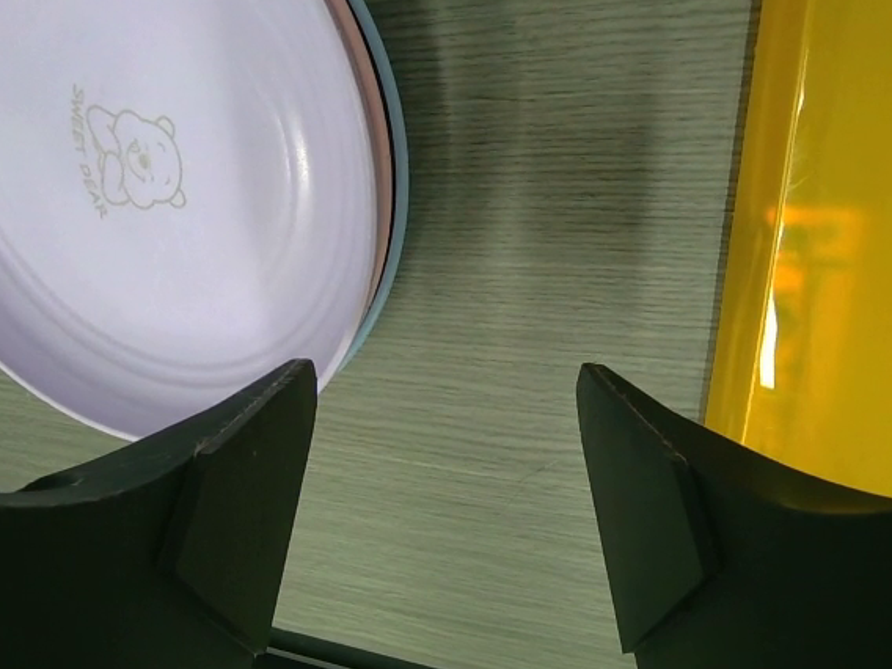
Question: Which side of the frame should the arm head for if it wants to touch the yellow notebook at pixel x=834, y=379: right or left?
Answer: right

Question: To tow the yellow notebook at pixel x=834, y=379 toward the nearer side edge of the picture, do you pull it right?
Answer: yes

